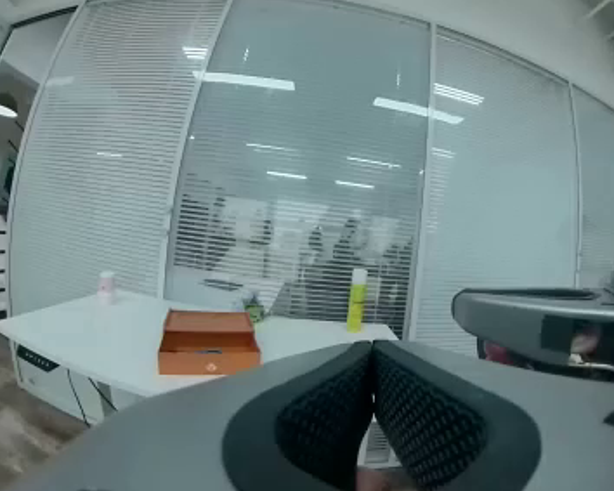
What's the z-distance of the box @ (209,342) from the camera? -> ~727 mm
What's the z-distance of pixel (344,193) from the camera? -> ~1098 mm
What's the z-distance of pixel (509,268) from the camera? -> ~1106 mm
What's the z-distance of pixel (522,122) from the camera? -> ~1073 mm
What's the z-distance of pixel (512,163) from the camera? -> ~1084 mm
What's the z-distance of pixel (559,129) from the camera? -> ~1073 mm
